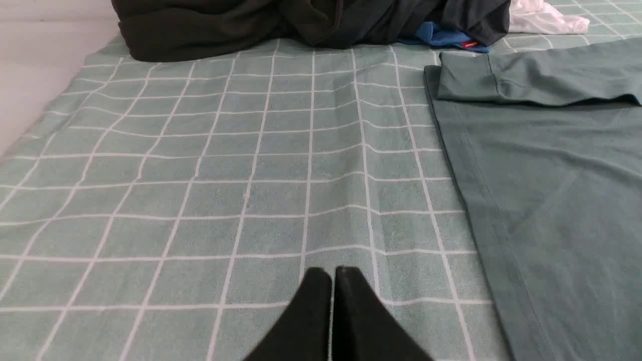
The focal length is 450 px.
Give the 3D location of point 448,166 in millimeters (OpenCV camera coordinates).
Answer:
(102, -16, 371)

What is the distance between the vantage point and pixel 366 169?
366 millimetres

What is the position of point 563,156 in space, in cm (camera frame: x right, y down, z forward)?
(19.7, -2.5, 37.5)

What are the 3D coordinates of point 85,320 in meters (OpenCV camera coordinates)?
(-0.141, 0.079, 0.270)

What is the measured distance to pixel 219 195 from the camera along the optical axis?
1.161 ft

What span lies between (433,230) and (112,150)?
0.29 metres

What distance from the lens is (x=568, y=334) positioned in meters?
0.25

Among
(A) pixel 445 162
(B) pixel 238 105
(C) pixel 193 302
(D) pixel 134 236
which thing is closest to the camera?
(C) pixel 193 302

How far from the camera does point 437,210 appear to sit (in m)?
0.33

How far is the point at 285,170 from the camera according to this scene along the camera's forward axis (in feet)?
1.24

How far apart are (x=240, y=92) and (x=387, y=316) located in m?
0.43

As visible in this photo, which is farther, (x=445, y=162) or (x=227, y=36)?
(x=227, y=36)

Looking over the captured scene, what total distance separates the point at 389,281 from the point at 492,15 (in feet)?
1.33

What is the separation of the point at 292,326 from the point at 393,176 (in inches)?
11.30

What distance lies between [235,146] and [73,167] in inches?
5.43

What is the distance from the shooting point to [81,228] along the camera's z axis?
1.085ft

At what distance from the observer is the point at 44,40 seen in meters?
0.69

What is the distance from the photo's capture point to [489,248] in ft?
0.98

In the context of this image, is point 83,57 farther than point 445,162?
Yes

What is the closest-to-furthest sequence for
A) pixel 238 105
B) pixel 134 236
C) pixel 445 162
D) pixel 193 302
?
pixel 193 302, pixel 134 236, pixel 445 162, pixel 238 105

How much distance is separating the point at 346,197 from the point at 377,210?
1.02 inches

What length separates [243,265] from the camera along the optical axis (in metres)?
0.30

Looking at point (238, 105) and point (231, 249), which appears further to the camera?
point (238, 105)
